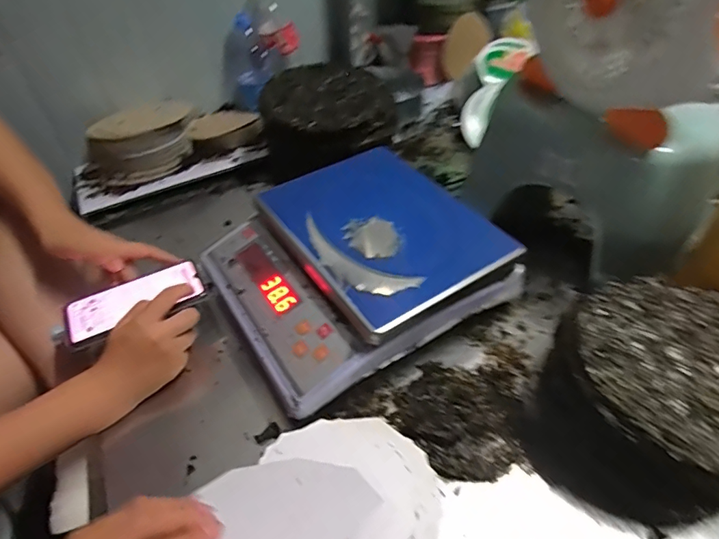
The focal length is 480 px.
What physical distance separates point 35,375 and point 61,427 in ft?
0.75

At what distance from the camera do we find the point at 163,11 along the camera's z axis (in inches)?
34.19

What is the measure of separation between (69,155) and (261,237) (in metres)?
0.78

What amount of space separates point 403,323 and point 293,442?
157 millimetres

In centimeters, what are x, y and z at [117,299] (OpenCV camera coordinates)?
(-29.2, 3.7, 57.5)

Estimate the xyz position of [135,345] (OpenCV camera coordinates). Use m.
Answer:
(-0.240, 0.081, 0.510)

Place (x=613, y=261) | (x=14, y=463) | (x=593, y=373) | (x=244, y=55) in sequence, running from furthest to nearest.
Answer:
(x=244, y=55) → (x=613, y=261) → (x=14, y=463) → (x=593, y=373)

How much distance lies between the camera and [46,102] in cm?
90.4

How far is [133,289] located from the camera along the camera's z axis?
23.52 inches

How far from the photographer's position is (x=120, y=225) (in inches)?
30.16

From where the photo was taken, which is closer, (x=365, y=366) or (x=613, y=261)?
(x=365, y=366)

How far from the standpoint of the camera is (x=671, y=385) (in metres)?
0.41

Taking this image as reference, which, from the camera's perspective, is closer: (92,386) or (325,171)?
(92,386)

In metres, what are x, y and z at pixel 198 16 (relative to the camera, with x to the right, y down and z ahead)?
(-0.329, -0.516, 0.970)

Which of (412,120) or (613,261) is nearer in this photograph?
(613,261)

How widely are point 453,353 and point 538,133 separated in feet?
1.08

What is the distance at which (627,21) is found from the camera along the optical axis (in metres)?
0.48

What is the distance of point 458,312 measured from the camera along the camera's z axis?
53.1cm

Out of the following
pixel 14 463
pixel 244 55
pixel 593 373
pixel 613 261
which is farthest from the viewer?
pixel 244 55

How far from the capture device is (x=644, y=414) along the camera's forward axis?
0.39 m

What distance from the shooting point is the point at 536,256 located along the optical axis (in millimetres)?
661

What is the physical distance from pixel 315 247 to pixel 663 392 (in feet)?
1.20

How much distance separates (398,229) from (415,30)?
583mm
